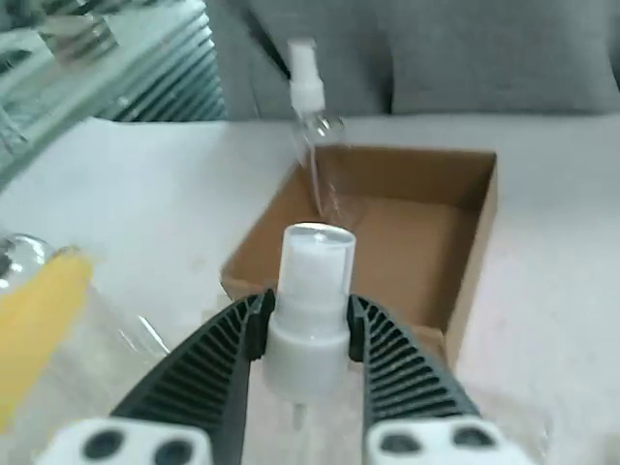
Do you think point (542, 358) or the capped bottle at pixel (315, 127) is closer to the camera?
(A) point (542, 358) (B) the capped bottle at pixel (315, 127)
(A)
